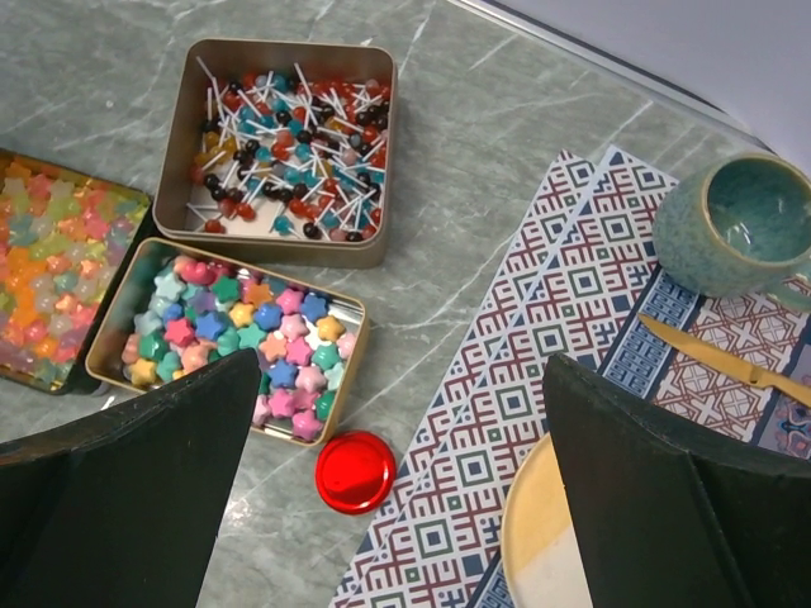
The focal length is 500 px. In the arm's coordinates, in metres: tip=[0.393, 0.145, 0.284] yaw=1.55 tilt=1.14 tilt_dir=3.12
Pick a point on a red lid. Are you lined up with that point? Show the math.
Red lid: at (356, 462)
Spot straight below the gripper: (411, 411)
Offset right in the image ≈ -0.042 m
Offset up in the image ≈ -0.040 m
Image right, in the arm's axes = (cos(yaw), sin(yaw)) = (cos(1.55), sin(1.55)) = (0.021, 1.000)
Image up, in the arm's axes = (-sin(yaw), cos(yaw)) = (-1.000, 0.021)
Move = offset right × image right + offset up × image up = -0.042 × (0.021, 1.000) + (-0.040) × (-1.000, 0.021) = (0.039, -0.043) m
Goal = tip + move = (0.393, 0.145) + (0.039, -0.043) = (0.432, 0.102) m
Length of the move = √(0.039² + (-0.043)²) = 0.058 m
Lined up (within 0.02 m)? 0.058 ≥ 0.02, so no
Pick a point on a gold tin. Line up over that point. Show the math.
Gold tin: at (229, 57)
Spot straight below the gripper: (411, 411)
Offset right in the image ≈ -0.164 m
Offset up in the image ≈ 0.311 m
Image right, in the arm's axes = (cos(yaw), sin(yaw)) = (cos(1.55), sin(1.55)) = (0.021, 1.000)
Image up, in the arm's axes = (-sin(yaw), cos(yaw)) = (-1.000, 0.021)
Move = offset right × image right + offset up × image up = -0.164 × (0.021, 1.000) + 0.311 × (-1.000, 0.021) = (-0.314, -0.157) m
Goal = tip + move = (0.393, 0.145) + (-0.314, -0.157) = (0.079, -0.012) m
Length of the move = √((-0.314)² + (-0.157)²) = 0.351 m
Lined up to begin with (within 0.02 m)? 0.351 ≥ 0.02, so no
